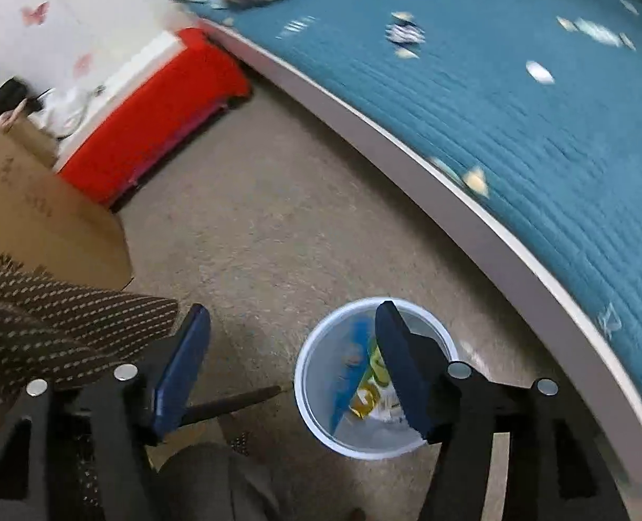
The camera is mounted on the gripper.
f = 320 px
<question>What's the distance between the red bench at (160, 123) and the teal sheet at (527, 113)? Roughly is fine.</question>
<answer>46 in</answer>
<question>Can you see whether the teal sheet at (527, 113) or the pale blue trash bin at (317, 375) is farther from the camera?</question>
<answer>the pale blue trash bin</answer>
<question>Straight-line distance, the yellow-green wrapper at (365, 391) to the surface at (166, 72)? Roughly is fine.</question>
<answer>45 in</answer>
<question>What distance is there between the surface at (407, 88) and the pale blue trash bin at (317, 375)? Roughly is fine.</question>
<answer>19 in</answer>
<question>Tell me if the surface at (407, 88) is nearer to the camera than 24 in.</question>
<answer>yes</answer>
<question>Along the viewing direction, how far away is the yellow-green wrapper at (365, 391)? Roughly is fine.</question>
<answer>26 in</answer>
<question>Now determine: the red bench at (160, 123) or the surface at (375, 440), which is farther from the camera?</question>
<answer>the red bench at (160, 123)</answer>
